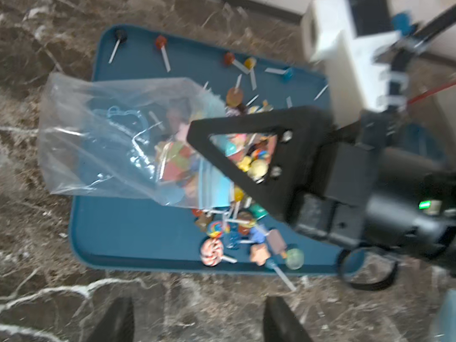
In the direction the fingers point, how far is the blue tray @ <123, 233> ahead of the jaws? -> 17.5 cm
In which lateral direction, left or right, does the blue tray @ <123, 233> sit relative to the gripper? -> Left
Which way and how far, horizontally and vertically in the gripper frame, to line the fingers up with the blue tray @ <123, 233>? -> Left 7.9 cm, down 12.5 cm
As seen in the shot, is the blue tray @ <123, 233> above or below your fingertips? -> Above
